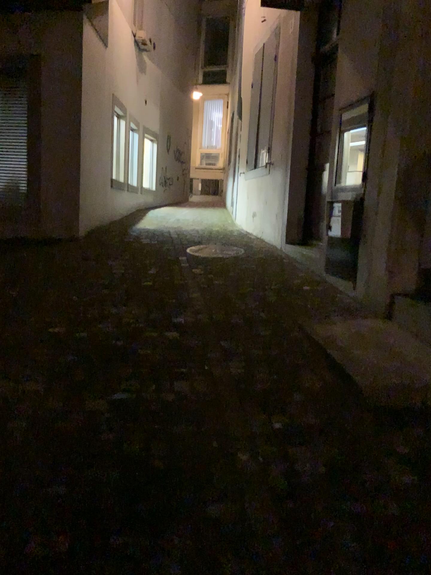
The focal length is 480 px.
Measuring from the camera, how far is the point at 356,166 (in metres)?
3.86

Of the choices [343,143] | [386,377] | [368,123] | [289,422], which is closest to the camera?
[289,422]

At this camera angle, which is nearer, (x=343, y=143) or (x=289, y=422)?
(x=289, y=422)

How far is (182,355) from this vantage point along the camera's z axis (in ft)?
8.93

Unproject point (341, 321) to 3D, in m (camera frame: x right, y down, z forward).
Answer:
(0.87, 0.28, 3.29)

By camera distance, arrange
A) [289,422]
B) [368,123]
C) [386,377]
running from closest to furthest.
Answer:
[289,422]
[386,377]
[368,123]

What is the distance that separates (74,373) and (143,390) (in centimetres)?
38

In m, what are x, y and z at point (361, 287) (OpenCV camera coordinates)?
(1.17, 0.05, 3.80)

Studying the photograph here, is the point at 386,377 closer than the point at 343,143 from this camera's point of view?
Yes

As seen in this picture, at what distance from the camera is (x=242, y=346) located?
2.89m

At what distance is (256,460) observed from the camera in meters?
1.89

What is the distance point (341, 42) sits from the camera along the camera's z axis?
428 centimetres

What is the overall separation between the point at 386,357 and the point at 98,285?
246cm

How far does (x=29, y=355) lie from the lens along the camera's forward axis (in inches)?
102

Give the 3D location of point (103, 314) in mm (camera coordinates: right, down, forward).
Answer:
(-775, 231, 3318)

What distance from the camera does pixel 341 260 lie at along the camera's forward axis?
419 cm

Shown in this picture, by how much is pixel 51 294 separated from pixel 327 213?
2521 millimetres

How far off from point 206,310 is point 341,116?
84.4 inches

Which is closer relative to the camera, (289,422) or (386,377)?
(289,422)

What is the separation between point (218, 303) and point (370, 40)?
7.74 feet

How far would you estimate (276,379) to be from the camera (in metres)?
2.50

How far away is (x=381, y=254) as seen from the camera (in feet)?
11.4

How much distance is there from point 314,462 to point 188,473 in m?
0.49
